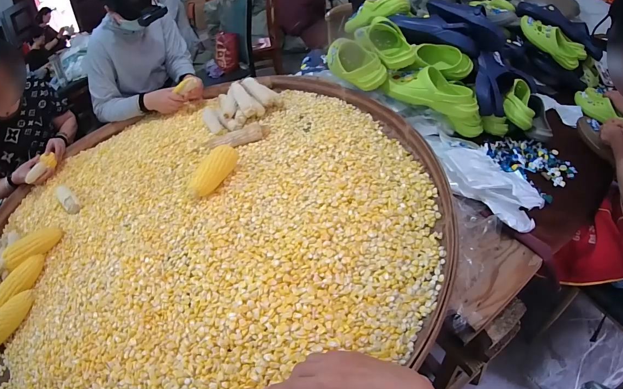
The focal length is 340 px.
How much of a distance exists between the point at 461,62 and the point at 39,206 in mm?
1276

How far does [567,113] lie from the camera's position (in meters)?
0.840

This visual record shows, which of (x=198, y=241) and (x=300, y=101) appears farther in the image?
(x=300, y=101)

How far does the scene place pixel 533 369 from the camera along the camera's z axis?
82.7cm

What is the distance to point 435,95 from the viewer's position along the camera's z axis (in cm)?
75.7

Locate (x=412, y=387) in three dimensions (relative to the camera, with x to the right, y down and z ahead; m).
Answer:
(0.105, 0.194, 0.288)

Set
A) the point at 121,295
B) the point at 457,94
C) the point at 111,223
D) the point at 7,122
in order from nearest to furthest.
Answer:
the point at 121,295
the point at 111,223
the point at 457,94
the point at 7,122

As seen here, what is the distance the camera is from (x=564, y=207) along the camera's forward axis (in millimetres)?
595

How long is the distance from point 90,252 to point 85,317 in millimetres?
172

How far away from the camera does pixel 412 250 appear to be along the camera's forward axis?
1.728ft

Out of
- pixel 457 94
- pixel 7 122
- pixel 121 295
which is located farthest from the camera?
pixel 7 122

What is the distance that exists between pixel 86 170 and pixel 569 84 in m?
1.732

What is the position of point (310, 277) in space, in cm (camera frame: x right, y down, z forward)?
(-0.1, 13.1, 51.6)

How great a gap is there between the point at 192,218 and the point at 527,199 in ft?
2.245

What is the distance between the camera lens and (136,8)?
86.3 cm

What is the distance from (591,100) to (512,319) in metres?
0.909

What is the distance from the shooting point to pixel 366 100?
0.846m

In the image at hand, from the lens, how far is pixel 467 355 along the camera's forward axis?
1.712 ft

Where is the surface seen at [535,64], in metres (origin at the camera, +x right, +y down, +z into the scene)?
(0.908, -0.527, 1.055)

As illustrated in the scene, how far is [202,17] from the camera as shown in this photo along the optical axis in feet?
14.734

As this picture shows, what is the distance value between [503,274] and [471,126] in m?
0.443

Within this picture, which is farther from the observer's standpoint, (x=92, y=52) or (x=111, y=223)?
(x=92, y=52)
